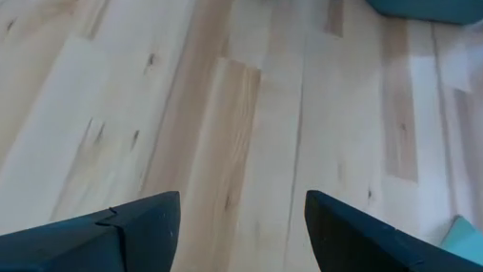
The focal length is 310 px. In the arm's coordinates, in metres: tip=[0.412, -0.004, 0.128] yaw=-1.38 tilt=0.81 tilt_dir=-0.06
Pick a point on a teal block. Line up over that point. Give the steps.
Teal block: pixel (466, 242)
Spot straight below the gripper: (183, 250)
Error right in the picture ≈ 0.247 m
Error up in the picture ≈ 0.011 m
Picture right, in the arm's axes = (cos(yaw), sin(yaw)) = (cos(-1.38), sin(-1.38)) = (0.190, -0.982)
Picture up, in the arm's axes = (-sin(yaw), cos(yaw)) = (0.982, 0.190)
Move = error right × picture right + error up × picture up = 0.247 × (0.190, -0.982) + 0.011 × (0.982, 0.190) = (0.058, -0.240) m
New position = tip + move = (0.412, -0.004) + (0.058, -0.240) = (0.470, -0.244) m
Length of the move = √(0.058² + (-0.240)²) = 0.247 m
Lined up already (within 0.02 m)? 0.247 ≥ 0.02, so no
